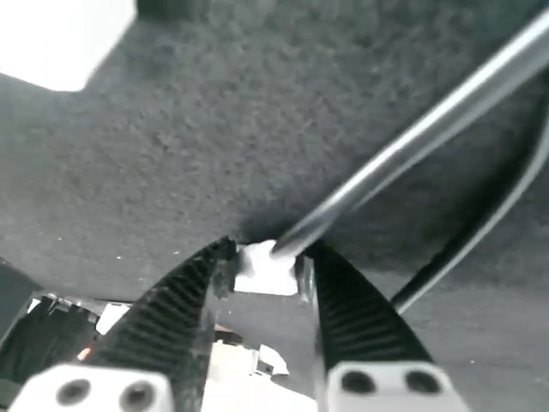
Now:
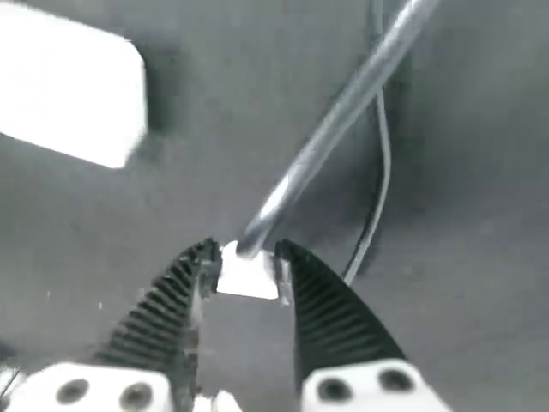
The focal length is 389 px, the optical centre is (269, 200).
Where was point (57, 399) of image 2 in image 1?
on the gripper
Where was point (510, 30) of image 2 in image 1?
out of view
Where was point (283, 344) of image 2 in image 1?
hidden
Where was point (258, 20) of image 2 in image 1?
out of view
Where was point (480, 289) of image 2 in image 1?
out of view
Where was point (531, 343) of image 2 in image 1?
out of view
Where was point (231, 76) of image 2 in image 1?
out of view
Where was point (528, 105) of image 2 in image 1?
out of view
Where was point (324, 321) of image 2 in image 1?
on the gripper
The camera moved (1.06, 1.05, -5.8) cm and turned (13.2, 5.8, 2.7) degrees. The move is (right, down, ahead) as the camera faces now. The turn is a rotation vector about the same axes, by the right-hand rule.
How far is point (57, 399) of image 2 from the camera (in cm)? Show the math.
Match in image 1: it moves with the camera, so can't triangulate
Depth by eye ≈ 7.1 cm
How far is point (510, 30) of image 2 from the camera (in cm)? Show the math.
Match in image 1: out of view, so can't triangulate
Depth by eye ≈ 9.1 cm
